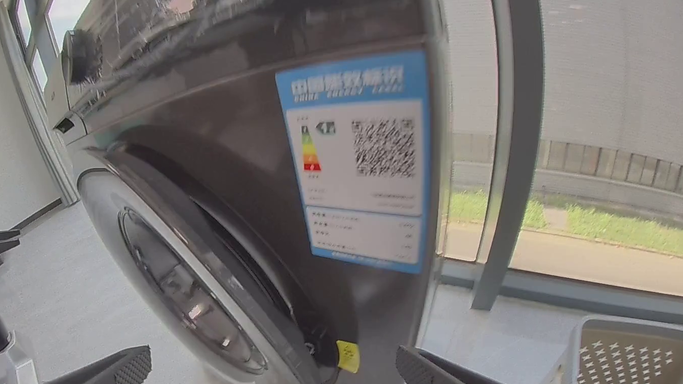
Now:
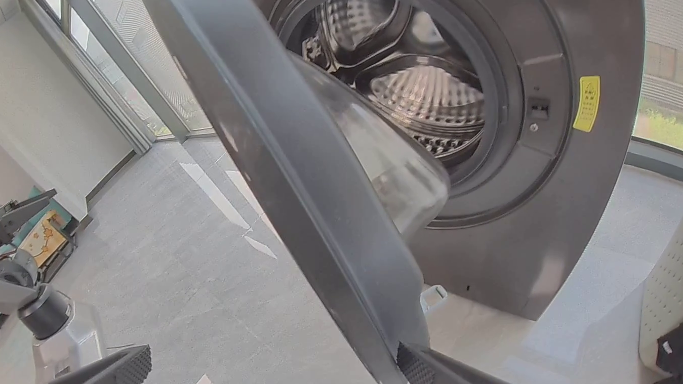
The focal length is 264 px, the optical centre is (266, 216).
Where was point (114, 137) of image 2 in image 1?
[44, 180]
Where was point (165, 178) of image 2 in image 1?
[80, 242]
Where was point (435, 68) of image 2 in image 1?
hidden
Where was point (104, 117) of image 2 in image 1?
[39, 158]
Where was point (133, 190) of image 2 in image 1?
[49, 244]
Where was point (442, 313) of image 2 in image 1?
out of view
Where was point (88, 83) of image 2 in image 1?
[33, 121]
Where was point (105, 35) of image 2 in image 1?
hidden
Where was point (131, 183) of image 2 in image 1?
[49, 234]
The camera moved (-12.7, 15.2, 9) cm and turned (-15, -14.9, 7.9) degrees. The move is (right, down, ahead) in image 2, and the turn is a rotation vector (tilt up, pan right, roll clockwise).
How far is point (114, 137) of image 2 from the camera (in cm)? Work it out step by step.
Same point in image 1: (44, 180)
Lens distortion: too large to triangulate
Depth ≈ 309.1 cm
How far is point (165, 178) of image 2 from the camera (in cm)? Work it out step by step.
Same point in image 1: (80, 242)
Lens distortion: too large to triangulate
Depth ≈ 206.4 cm
